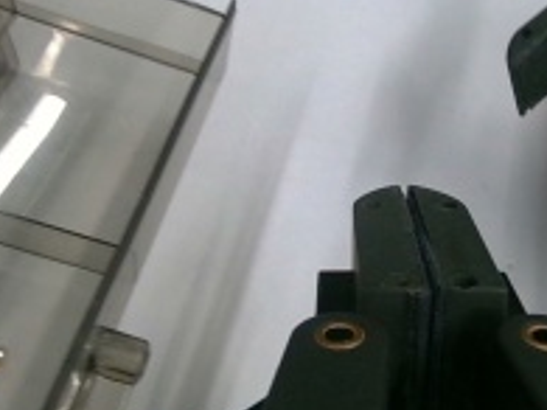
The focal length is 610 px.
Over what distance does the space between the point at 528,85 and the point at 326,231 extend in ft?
0.263

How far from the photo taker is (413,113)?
0.779ft

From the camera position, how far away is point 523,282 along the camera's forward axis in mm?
202

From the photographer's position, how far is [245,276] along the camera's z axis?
0.641 feet

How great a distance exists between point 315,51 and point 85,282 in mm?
127

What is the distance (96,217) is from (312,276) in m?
0.071

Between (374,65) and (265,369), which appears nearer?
(265,369)

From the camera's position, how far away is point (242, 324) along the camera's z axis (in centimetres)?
18.7

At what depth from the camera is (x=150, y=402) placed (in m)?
0.173

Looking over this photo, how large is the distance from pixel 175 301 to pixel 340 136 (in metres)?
0.087

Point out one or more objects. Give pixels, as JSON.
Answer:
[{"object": "clear box", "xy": [107, 116]}]

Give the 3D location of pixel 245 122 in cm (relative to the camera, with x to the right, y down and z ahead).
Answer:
(-1.0, -3.1, 22.7)

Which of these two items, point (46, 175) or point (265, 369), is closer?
point (265, 369)

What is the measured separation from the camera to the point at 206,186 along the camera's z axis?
0.694 ft

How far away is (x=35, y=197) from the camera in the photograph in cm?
20.3

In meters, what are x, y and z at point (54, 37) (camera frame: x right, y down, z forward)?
(-0.081, -0.063, 0.239)

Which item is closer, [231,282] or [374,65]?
[231,282]

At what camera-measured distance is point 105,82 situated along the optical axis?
0.230 m
